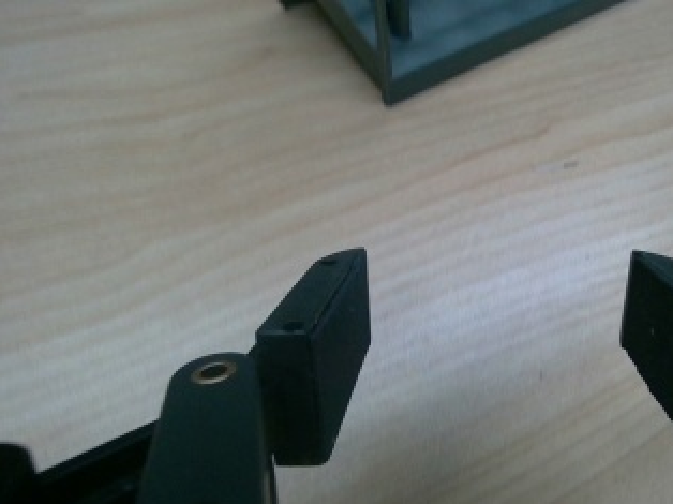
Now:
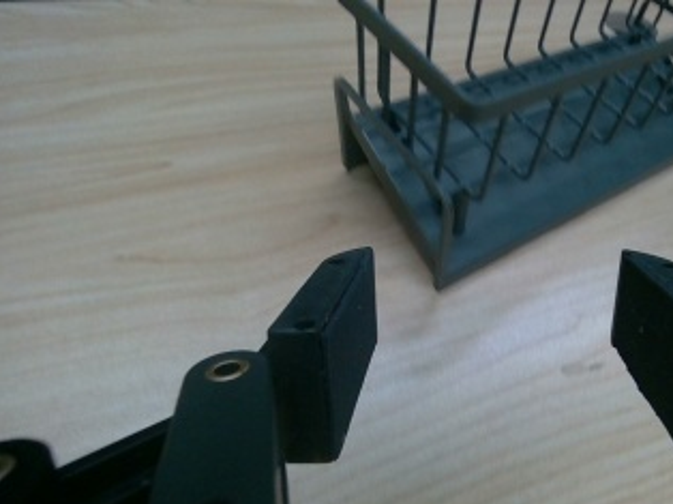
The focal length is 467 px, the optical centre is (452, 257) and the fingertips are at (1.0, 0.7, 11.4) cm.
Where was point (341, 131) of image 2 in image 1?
out of view
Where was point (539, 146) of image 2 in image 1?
out of view
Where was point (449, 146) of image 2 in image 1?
out of view
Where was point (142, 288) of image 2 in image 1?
[50, 120]
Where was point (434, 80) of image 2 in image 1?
out of view
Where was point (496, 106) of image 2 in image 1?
out of view
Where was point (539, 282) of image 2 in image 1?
[503, 94]
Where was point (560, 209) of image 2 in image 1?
[521, 15]
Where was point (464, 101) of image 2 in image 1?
out of view
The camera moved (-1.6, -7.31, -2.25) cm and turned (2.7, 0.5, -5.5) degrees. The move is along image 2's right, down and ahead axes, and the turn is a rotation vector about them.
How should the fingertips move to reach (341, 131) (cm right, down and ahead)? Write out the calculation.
In image 1: out of view, so can't triangulate
Depth by eye ≈ 24.2 cm
Right of the camera = (x - centre x) · depth / focal length = (341 - 452) · 24.2 / 467 = -5.8 cm
Down from the camera = (y - centre y) · depth / focal length = (131 - 257) · 24.2 / 467 = -6.5 cm
Offset = (right, down, depth) - fingertips = (-5.8, -6.5, 24.2) - (1.0, 0.7, 11.4) = (-6.8, -7.2, 12.8) cm
Would the fingertips close on that exact spot? no
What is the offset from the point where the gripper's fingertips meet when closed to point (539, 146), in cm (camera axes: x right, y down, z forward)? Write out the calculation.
In image 1: out of view, so can't triangulate
Depth by eye ≈ 22.1 cm
Right of the camera = (x - centre x) · depth / focal length = (539 - 452) · 22.1 / 467 = 4.1 cm
Down from the camera = (y - centre y) · depth / focal length = (146 - 257) · 22.1 / 467 = -5.3 cm
Offset = (right, down, depth) - fingertips = (4.1, -5.3, 22.1) - (1.0, 0.7, 11.4) = (3.1, -6.0, 10.7) cm
Would the fingertips close on that exact spot? no
